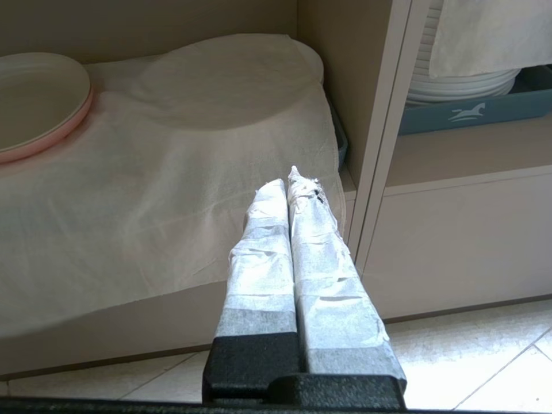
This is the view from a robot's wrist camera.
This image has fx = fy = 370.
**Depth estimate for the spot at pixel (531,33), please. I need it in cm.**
approximately 40.8 centimeters

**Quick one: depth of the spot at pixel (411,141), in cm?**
approximately 46.6 centimeters

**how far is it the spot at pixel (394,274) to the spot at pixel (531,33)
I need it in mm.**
approximately 337 millimeters

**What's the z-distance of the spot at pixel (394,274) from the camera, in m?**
approximately 0.554 meters

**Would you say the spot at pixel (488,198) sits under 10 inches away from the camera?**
no

